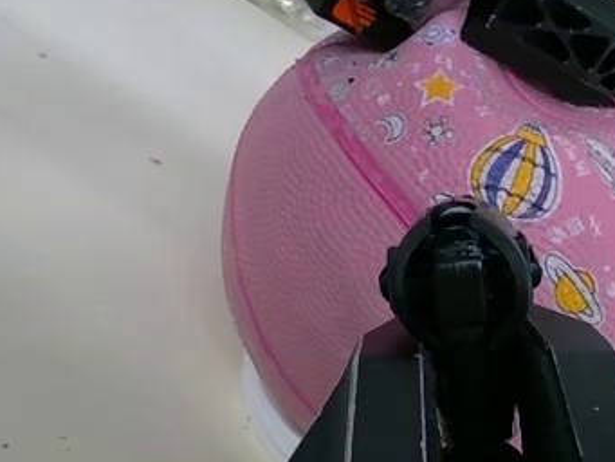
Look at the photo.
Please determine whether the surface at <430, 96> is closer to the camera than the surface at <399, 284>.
No

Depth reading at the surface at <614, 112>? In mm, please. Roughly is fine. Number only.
185

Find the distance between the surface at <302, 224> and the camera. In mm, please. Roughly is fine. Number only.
184

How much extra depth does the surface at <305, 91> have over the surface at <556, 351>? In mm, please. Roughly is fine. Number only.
119

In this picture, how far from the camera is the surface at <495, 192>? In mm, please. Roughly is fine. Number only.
159

